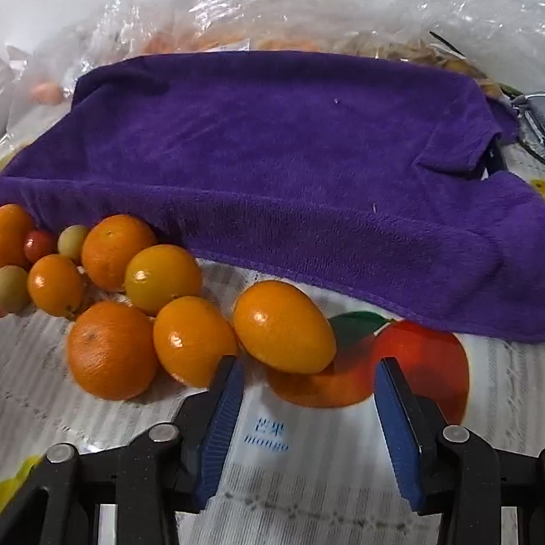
Compared to 0.02 metres, is the oval orange fruit wider? Return a boolean. -> true
Estimate the camera's range to the purple towel. -> 0.216 metres
